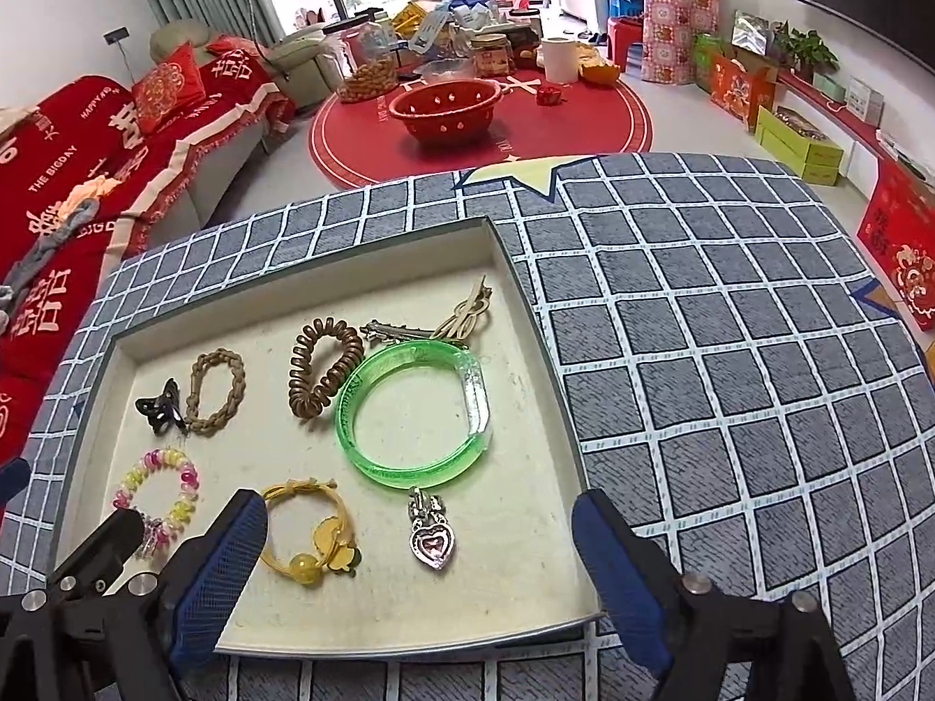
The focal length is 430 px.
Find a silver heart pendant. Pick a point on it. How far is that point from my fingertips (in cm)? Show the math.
Where the fingertips would meet: at (421, 499), depth ≈ 12.9 cm
Silver heart pendant: at (433, 543), depth ≈ 16.8 cm
Ahead = object depth - fingertip depth = 16.8 - 12.9 = 3.9 cm
Right of the fingertips ≈ 0.6 cm
Down from the fingertips ≈ 3.0 cm
Distance = sqrt(ahead^2 + right^2 + down^2) = sqrt(3.9^2 + 0.6^2 + 3.0^2) = 5.0 cm
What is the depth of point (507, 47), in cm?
73.1
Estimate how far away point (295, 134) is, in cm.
197.2
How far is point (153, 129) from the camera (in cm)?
145.9
